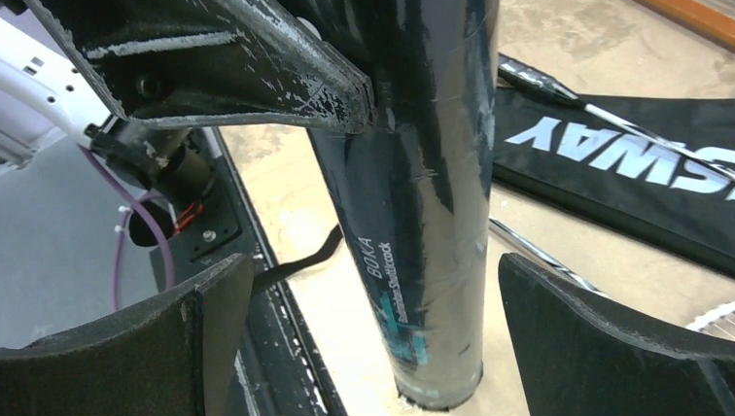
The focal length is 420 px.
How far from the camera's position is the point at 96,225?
1.851 feet

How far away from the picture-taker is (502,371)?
348mm

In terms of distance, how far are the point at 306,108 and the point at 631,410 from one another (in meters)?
0.09

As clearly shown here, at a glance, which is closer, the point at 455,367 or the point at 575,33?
the point at 455,367

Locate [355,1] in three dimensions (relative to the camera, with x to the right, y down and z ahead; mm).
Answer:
(-3, -44, 91)

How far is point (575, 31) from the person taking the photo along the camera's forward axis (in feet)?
1.61

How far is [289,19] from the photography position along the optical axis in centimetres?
9.5

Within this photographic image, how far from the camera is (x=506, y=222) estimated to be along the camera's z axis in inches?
16.06

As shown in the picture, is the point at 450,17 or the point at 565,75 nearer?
the point at 450,17

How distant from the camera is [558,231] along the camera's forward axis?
1.273ft

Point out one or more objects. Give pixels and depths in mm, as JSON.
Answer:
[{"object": "tube", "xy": [426, 221], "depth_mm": 146}]

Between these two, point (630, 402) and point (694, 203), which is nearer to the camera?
point (630, 402)

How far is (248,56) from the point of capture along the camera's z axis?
0.10m

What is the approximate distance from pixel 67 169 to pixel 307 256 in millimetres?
442

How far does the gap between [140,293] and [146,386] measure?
0.47 metres

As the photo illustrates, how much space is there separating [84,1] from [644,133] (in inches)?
17.14

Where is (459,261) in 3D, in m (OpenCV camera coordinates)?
(0.038, 0.022, 0.172)

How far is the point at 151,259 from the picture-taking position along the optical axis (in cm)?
51.0
